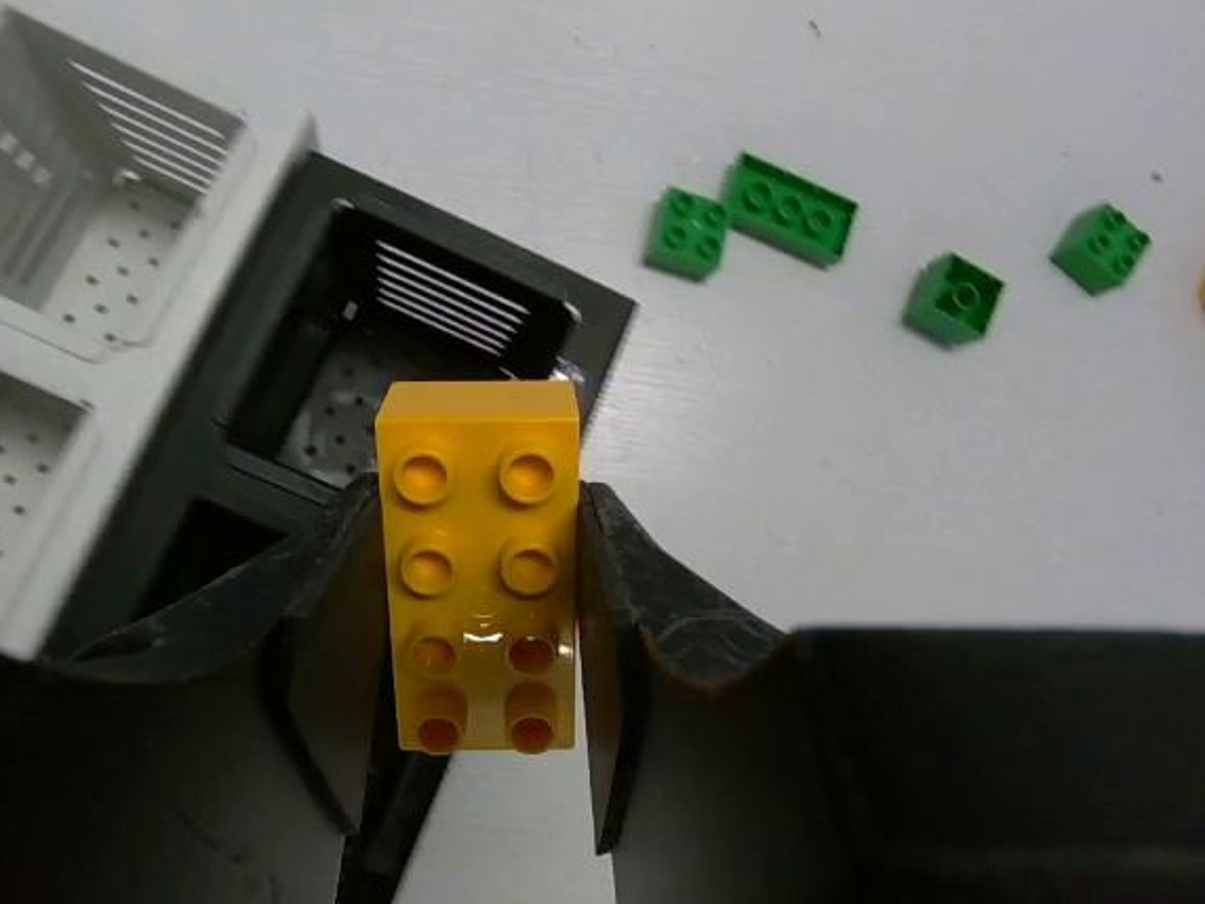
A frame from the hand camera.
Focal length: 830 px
When the white container seen at [64, 188] is moved to the green brick seen at [780, 209], does it go right or left in the photo?

right

Seen from the wrist camera, is moving the white container seen at [64, 188] toward the yellow-orange lego seen at [477, 456] a move to the right or to the left?

right

would the green brick seen at [780, 209] travel farther from the camera or closer to it on its way to the yellow-orange lego seen at [477, 456]?

closer

Along the camera's depth axis, is the white container seen at [64, 188] farther or closer than the yellow-orange lego seen at [477, 456]?

farther

From the yellow-orange lego seen at [477, 456], is the green brick seen at [780, 209] down or up in the frame?

up

